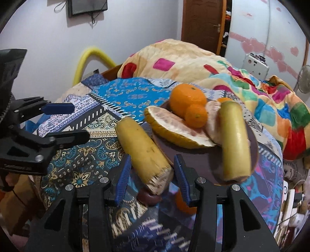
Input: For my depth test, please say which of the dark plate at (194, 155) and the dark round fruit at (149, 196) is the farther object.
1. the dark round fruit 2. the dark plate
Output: 2. the dark plate
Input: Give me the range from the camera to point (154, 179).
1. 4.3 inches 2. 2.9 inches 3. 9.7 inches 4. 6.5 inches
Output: 1. 4.3 inches
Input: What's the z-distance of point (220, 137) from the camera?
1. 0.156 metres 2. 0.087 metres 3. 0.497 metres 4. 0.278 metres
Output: 1. 0.156 metres
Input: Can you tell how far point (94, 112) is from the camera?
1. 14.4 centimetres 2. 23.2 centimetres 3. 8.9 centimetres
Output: 2. 23.2 centimetres
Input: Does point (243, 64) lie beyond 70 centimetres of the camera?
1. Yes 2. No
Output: 1. Yes
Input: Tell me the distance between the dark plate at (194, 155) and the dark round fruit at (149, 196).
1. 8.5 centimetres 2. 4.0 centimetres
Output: 1. 8.5 centimetres
